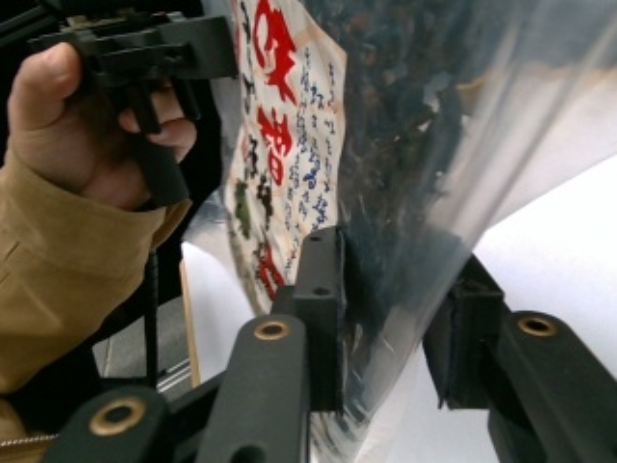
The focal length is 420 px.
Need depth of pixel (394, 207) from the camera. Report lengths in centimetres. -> 8.5
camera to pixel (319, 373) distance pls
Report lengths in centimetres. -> 7.6
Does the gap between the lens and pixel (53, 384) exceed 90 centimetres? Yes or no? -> No.
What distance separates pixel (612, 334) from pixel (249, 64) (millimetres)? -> 232
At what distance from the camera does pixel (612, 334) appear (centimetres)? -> 21.8
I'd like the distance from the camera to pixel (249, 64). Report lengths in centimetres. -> 16.2
